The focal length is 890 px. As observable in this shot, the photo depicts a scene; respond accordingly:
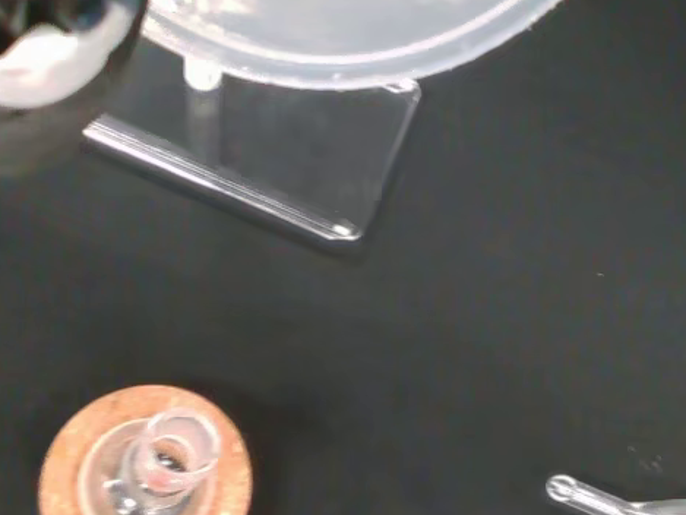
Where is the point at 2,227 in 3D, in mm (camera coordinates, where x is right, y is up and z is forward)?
(-150, 13, 407)

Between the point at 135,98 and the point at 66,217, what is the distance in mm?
68

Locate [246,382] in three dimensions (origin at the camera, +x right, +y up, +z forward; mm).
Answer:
(-43, -56, 398)

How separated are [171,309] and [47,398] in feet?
0.21

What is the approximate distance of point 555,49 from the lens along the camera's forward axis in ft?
1.59

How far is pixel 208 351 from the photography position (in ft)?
1.31

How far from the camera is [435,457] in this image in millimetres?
399

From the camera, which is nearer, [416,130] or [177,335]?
[177,335]

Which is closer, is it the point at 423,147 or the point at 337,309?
the point at 337,309

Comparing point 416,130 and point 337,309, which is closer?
point 337,309

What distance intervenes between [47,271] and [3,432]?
71 millimetres

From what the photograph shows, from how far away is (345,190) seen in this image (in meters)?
0.44

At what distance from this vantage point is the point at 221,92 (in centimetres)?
44.4

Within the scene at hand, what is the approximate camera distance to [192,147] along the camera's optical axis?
17.03 inches

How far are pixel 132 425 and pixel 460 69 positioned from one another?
0.25m

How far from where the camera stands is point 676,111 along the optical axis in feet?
1.58

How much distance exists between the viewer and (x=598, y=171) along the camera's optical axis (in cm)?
46.3

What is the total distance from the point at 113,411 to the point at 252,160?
13.9cm

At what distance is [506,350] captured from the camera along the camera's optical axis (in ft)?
1.38

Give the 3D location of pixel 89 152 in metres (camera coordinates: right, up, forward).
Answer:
(-0.117, 0.049, 0.425)

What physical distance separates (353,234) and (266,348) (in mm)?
70
